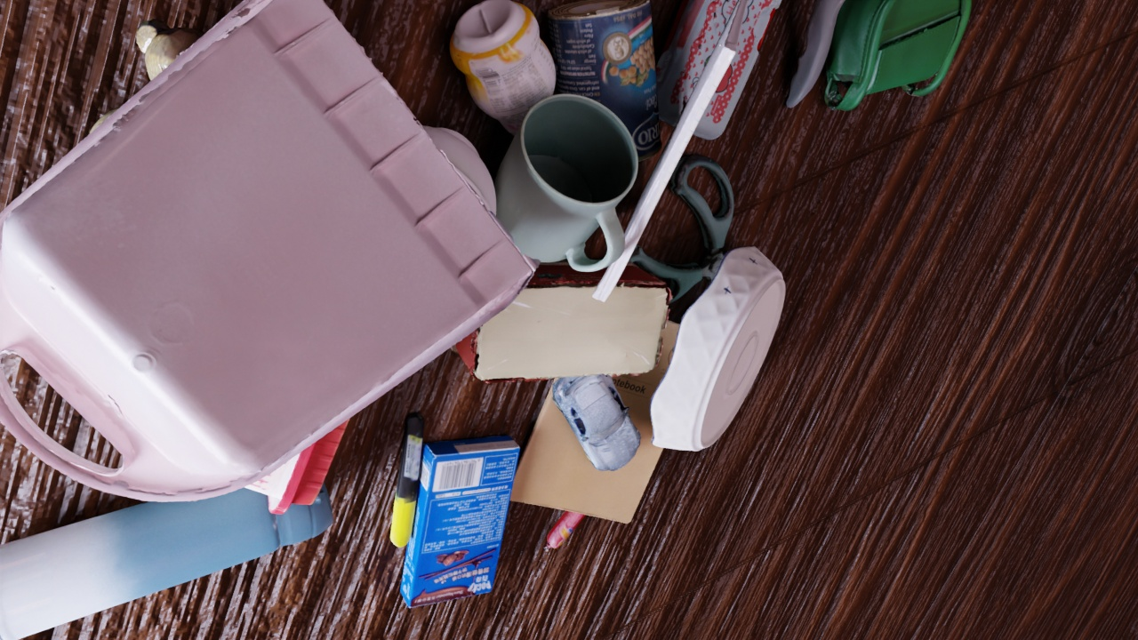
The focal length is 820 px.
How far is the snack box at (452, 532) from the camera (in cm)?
73.0
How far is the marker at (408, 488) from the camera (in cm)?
69.3
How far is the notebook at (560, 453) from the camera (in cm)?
77.3
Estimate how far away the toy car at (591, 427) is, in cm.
74.2
